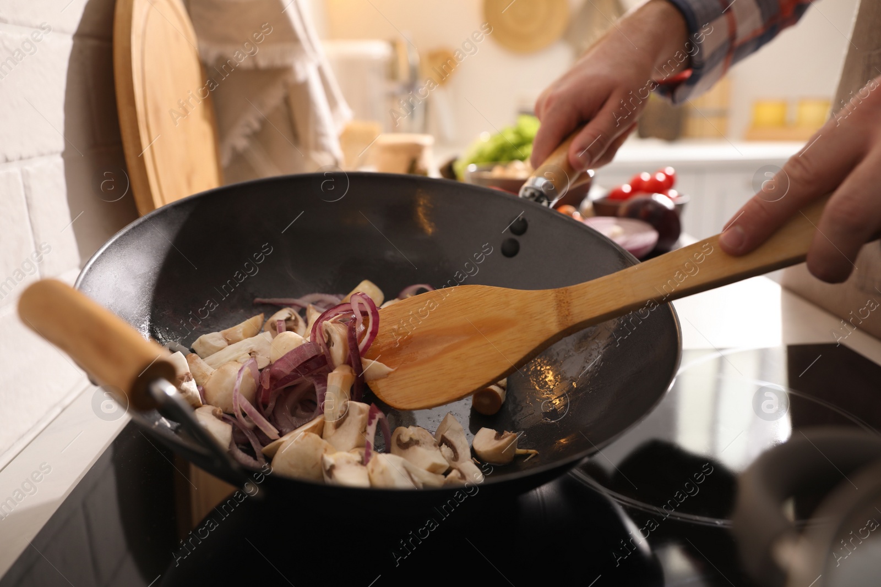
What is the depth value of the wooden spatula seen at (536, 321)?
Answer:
Looks like 13.9 inches.
